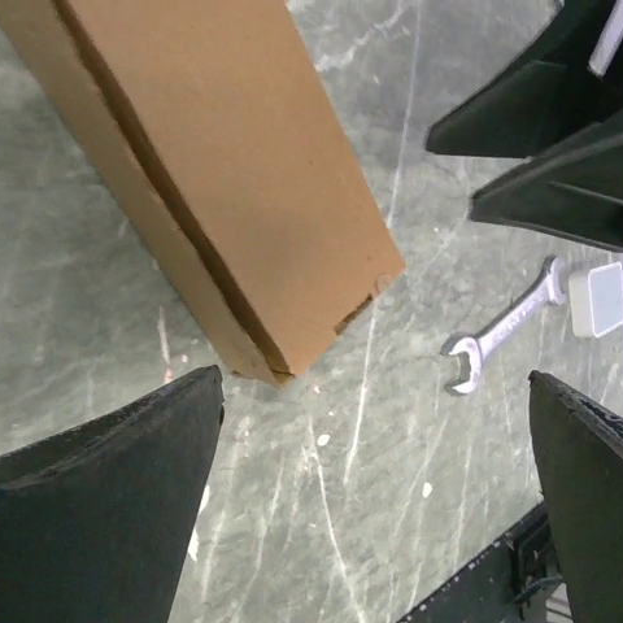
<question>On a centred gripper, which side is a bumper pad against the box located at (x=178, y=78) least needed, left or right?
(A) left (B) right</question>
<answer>(B)</answer>
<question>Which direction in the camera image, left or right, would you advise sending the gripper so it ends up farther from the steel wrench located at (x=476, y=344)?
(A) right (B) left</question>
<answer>(B)</answer>
